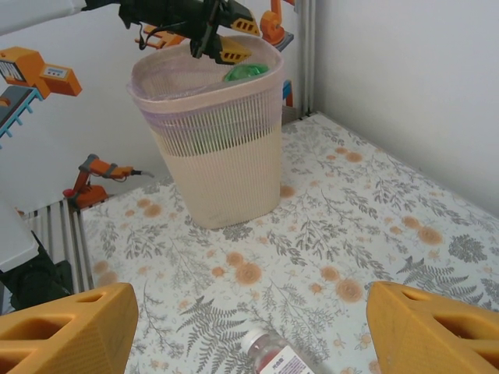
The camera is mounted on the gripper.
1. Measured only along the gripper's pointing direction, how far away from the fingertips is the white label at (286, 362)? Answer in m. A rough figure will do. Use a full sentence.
Along the gripper's pointing direction, the white label at (286, 362) lies ahead of the fingertips by 0.19 m.
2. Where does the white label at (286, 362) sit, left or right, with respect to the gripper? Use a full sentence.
Compared with the jaws, the white label at (286, 362) is off to the right.
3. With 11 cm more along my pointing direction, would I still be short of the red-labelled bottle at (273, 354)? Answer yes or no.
yes
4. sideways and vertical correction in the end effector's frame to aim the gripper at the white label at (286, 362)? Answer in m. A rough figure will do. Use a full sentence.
The sideways and vertical offset from the gripper's axis to the white label at (286, 362) is 0.05 m to the right and 0.31 m down.
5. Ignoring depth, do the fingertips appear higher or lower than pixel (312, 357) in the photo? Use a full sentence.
The fingertips are higher in the photo.
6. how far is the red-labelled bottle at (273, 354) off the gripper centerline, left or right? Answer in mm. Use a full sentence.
Measured sideways from the fingers, the position of the red-labelled bottle at (273, 354) is 30 mm to the right.
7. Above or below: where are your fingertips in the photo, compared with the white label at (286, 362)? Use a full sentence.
In the photo, the fingertips are above the white label at (286, 362).
